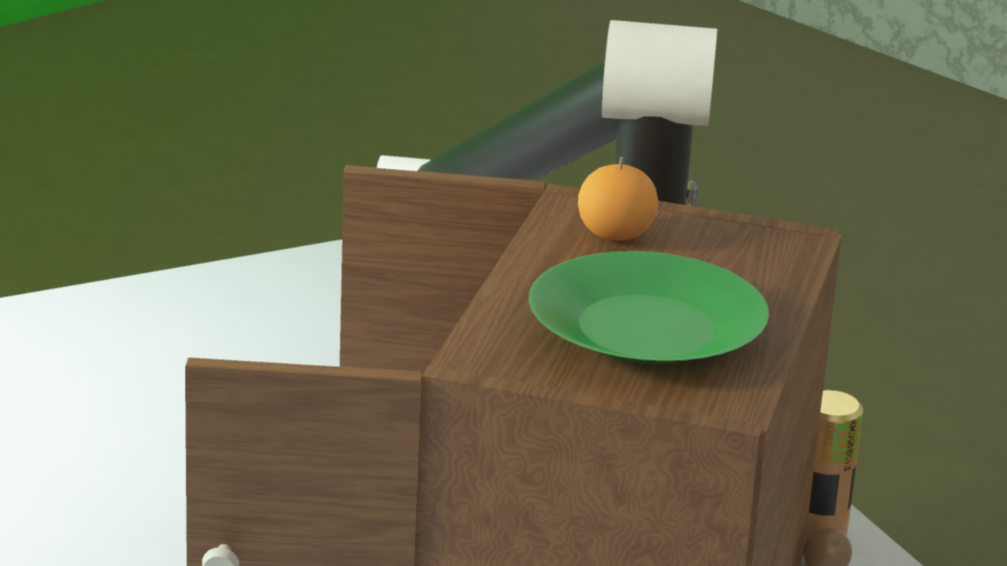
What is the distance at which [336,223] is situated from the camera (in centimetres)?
451.3

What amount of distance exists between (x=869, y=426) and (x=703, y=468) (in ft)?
7.091

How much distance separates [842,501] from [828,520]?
0.022m

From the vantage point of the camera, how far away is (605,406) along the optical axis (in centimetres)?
183.3

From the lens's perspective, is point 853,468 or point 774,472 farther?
point 853,468

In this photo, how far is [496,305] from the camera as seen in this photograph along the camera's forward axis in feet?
6.461

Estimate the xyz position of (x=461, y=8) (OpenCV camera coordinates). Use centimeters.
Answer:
(-9.2, -59.9, 552.8)

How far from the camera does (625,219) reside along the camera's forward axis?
2052mm

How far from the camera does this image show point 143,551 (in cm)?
220.8

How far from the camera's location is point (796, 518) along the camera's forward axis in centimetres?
213.8

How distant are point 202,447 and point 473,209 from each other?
0.405 m

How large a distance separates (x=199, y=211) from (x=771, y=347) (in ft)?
8.905

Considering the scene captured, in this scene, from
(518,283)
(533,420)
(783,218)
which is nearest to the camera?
(533,420)

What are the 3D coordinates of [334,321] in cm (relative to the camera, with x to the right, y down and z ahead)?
(-17.4, 4.0, 261.3)

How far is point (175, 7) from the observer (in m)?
5.447

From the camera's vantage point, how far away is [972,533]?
12.063 feet

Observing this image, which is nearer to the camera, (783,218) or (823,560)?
(823,560)
